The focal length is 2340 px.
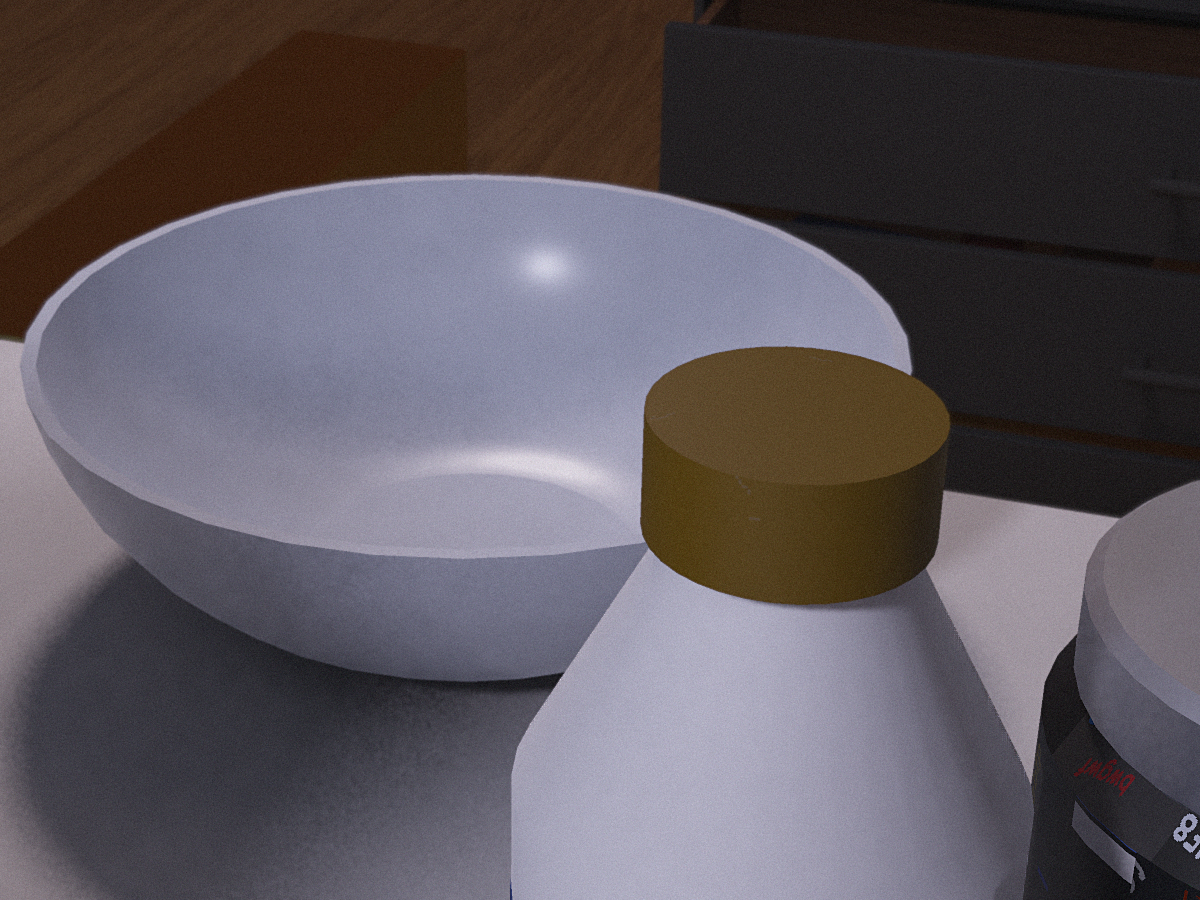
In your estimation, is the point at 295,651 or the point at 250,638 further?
the point at 250,638

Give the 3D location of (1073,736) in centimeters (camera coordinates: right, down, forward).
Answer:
(5.7, 3.4, 28.2)

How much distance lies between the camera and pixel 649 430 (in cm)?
22.7

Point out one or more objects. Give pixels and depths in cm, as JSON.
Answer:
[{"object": "bowl", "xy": [410, 402], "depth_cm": 52.4}]

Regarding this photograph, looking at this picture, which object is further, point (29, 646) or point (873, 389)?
point (29, 646)

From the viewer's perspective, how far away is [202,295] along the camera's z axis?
1.666ft

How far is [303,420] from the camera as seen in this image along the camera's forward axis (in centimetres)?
51.4

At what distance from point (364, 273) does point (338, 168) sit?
65.21 inches

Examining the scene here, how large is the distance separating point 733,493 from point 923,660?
0.094 feet

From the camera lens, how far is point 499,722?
0.435m

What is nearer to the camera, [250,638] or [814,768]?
[814,768]

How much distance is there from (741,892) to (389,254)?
323 mm

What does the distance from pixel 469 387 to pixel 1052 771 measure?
265 mm

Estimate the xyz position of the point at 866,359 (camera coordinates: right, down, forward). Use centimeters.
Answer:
(2.7, -0.9, 24.0)

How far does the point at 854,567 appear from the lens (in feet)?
0.727

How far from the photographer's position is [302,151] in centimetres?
217.5

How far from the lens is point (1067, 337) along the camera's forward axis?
156.0 cm

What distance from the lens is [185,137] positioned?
2.201 metres
